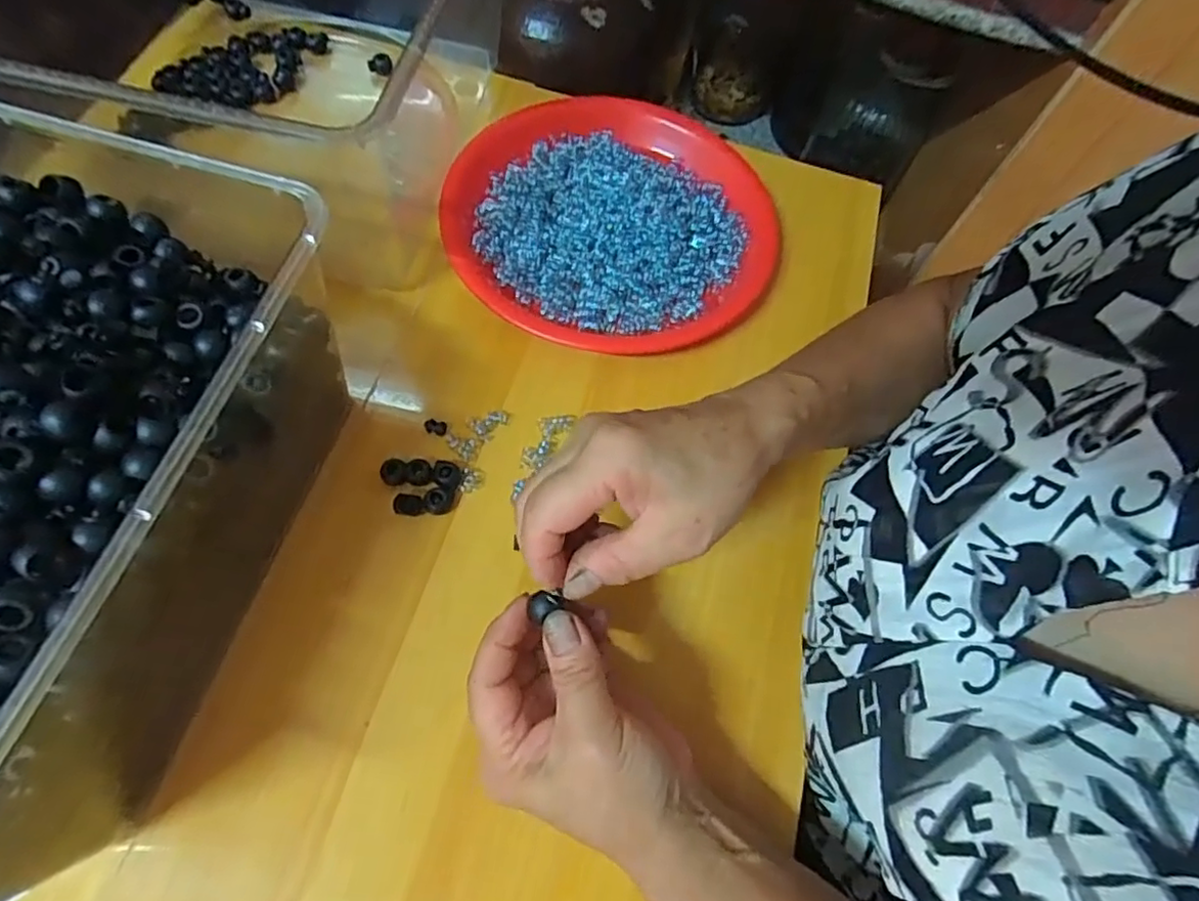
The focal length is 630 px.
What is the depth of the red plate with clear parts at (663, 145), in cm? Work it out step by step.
Endpoints: (437, 221), (780, 221)
Physical span ≈ 24.2 cm
Apparent span = 780 - 437 = 343 px
Depth = focal length * physical span / apparent span = 630 * 24.2 / 343 = 44.4 cm
